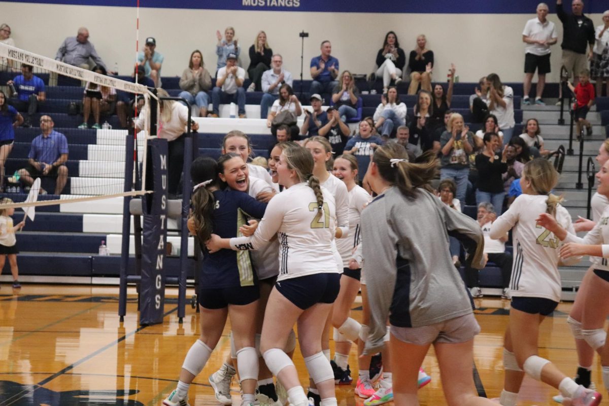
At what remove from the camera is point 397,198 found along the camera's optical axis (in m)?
3.44

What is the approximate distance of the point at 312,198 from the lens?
14.1ft

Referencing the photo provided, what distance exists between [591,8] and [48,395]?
14.8 metres

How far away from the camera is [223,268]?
4516mm

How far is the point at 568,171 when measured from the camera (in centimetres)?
1333

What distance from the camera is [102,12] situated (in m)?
16.9

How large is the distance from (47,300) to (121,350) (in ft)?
10.9

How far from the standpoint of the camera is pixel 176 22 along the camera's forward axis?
666 inches

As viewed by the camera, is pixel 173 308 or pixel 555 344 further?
pixel 173 308

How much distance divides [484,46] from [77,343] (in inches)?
494

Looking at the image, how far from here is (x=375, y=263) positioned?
3.31 meters

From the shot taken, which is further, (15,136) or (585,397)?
(15,136)

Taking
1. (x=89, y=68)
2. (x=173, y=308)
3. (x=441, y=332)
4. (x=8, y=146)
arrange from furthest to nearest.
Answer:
(x=89, y=68)
(x=173, y=308)
(x=8, y=146)
(x=441, y=332)

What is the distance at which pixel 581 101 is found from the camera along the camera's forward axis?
13.8 m

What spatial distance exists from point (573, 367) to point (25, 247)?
8.54m

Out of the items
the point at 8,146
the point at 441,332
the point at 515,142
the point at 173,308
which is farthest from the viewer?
the point at 515,142

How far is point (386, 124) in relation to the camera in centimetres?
1300

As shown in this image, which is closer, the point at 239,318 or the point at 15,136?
the point at 239,318

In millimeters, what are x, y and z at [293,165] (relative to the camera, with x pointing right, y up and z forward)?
(-66, 228, 4367)

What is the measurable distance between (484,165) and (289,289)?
8.04m

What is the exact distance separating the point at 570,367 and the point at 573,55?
34.0 feet

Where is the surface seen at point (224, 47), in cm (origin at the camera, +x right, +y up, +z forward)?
(-176, 343, 1595)

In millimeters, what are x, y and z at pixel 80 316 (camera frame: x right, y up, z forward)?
(-2566, -1308, 8297)
